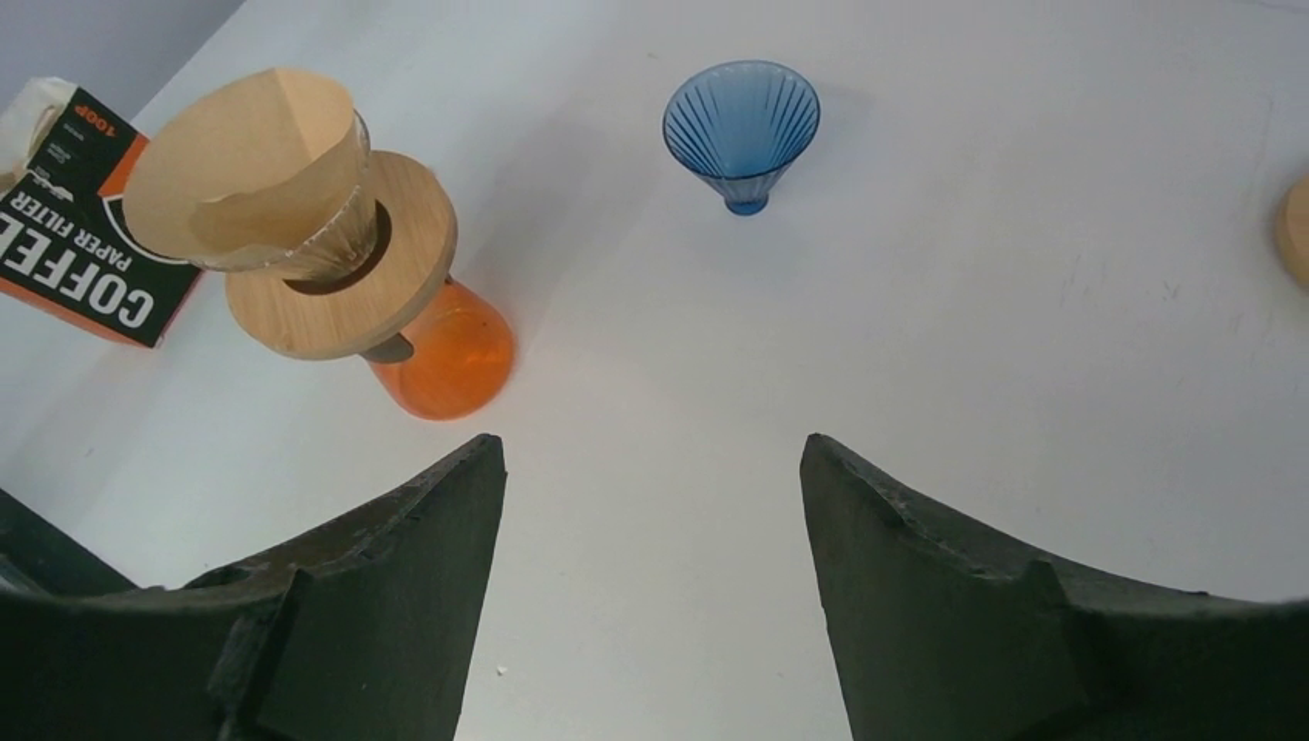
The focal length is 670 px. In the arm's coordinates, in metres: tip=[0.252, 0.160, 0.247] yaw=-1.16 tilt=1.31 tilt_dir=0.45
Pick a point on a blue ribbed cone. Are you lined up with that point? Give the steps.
Blue ribbed cone: at (743, 108)
Spot straight below the gripper: (728, 576)
Error right in the picture ≈ 0.026 m
Error up in the picture ≈ 0.288 m
Picture right, in the arm's axes = (cos(yaw), sin(yaw)) = (cos(-1.16), sin(-1.16)) = (0.399, -0.917)
Picture up, in the arm's axes = (-sin(yaw), cos(yaw)) = (0.917, 0.399)
Move = error right × picture right + error up × picture up = 0.026 × (0.399, -0.917) + 0.288 × (0.917, 0.399) = (0.274, 0.091) m
Goal = tip + move = (0.252, 0.160) + (0.274, 0.091) = (0.526, 0.251) m
Distance to move = √(0.274² + 0.091²) = 0.289 m
Lined up (within 0.02 m)? 0.289 ≥ 0.02, so no
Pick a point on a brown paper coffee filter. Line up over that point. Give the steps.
Brown paper coffee filter: at (275, 119)
Spot straight below the gripper: (728, 576)
Error right in the picture ≈ -0.184 m
Error up in the picture ≈ 0.181 m
Picture right, in the arm's axes = (cos(yaw), sin(yaw)) = (cos(-1.16), sin(-1.16)) = (0.399, -0.917)
Picture up, in the arm's axes = (-sin(yaw), cos(yaw)) = (0.917, 0.399)
Move = error right × picture right + error up × picture up = -0.184 × (0.399, -0.917) + 0.181 × (0.917, 0.399) = (0.093, 0.241) m
Goal = tip + move = (0.252, 0.160) + (0.093, 0.241) = (0.345, 0.401) m
Distance to move = √(0.093² + 0.241²) = 0.258 m
Lined up already (within 0.02 m)? 0.258 ≥ 0.02, so no
